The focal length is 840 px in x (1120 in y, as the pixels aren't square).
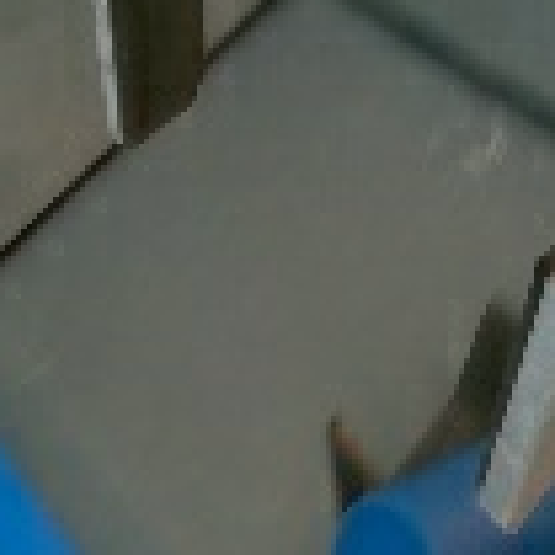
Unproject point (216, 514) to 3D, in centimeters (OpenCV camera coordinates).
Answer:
(-2.9, 8.4, 38.9)

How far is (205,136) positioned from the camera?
52.8cm

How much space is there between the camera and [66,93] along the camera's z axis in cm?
51.5

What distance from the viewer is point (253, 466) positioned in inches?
15.75

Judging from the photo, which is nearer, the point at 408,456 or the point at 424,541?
the point at 424,541

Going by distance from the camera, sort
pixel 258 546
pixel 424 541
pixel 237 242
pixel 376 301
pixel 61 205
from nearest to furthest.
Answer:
pixel 424 541 < pixel 258 546 < pixel 376 301 < pixel 237 242 < pixel 61 205

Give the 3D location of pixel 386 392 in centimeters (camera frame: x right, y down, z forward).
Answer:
(5.4, 4.3, 41.1)

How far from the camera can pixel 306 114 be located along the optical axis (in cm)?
52.4

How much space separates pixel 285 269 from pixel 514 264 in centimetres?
12.1

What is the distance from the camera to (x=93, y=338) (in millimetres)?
457

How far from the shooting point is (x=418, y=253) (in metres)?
0.454

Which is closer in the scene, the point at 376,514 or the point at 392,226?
the point at 376,514

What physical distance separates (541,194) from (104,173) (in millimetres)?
258

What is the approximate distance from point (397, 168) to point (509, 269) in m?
0.084

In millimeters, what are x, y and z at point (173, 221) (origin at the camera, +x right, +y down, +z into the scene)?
(-61, -23, 495)

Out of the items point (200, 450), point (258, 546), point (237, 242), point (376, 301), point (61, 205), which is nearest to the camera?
point (258, 546)

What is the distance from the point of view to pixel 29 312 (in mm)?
476

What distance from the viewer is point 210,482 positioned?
1.311ft

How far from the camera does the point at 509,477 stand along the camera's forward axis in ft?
0.421

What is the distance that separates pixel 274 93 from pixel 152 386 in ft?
0.580

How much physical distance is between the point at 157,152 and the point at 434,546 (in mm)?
338

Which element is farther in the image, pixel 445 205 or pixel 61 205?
pixel 61 205

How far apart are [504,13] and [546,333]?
41.5 centimetres
